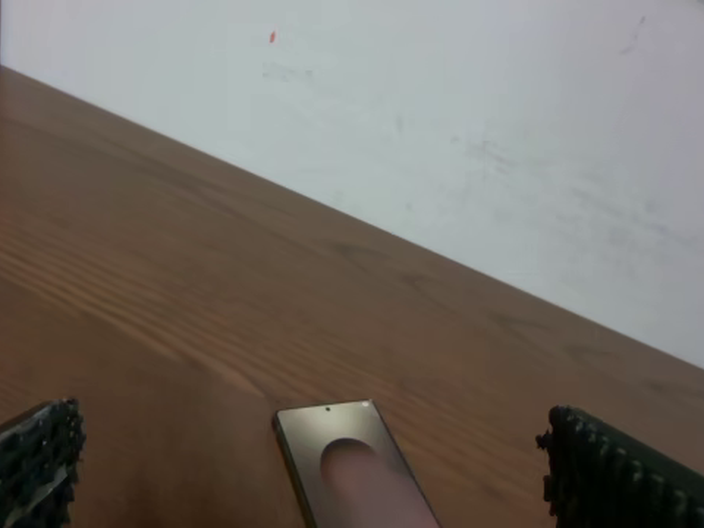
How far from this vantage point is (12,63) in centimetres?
61.8

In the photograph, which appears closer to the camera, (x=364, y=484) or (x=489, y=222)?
(x=364, y=484)

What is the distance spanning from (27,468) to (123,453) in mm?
200

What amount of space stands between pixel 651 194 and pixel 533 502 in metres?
0.413

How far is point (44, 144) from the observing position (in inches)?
19.11

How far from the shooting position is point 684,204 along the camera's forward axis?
578 mm

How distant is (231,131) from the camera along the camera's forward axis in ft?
2.040

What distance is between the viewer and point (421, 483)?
31.2cm

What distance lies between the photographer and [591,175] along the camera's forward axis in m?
0.579

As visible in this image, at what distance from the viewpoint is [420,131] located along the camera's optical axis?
1.927 ft

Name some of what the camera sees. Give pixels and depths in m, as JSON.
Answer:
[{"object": "white wall", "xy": [440, 132], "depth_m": 0.585}]

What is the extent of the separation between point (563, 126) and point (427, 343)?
31.3cm

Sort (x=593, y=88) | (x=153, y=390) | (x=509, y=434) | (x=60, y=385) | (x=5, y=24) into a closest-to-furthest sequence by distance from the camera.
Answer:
(x=60, y=385)
(x=153, y=390)
(x=509, y=434)
(x=593, y=88)
(x=5, y=24)

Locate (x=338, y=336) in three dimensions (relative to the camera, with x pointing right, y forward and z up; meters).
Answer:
(-0.012, 0.405, -0.062)

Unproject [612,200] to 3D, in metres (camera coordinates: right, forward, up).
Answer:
(0.311, 0.587, 0.076)

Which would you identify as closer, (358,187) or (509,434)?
(509,434)

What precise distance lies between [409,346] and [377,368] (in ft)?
0.172

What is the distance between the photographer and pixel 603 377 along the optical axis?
20.46 inches
